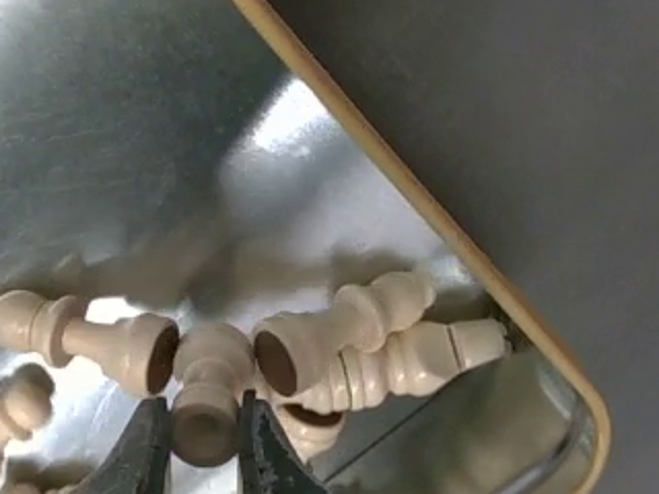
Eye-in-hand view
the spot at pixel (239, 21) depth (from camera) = 0.161 m.
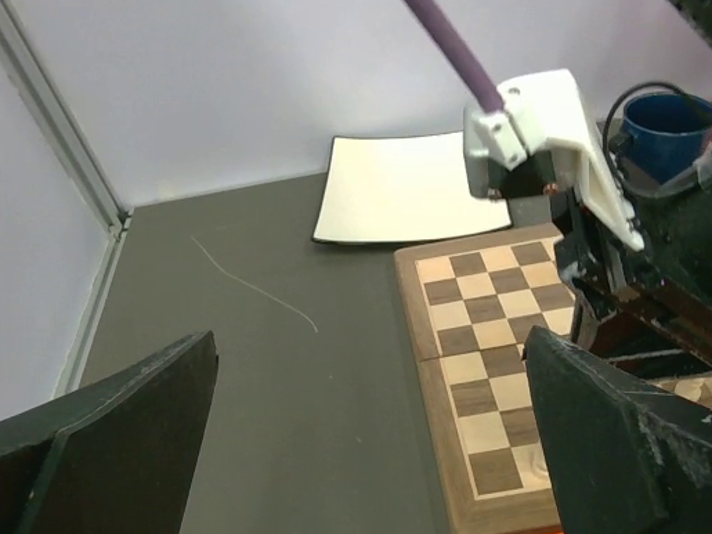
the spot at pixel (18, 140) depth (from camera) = 0.582 m.
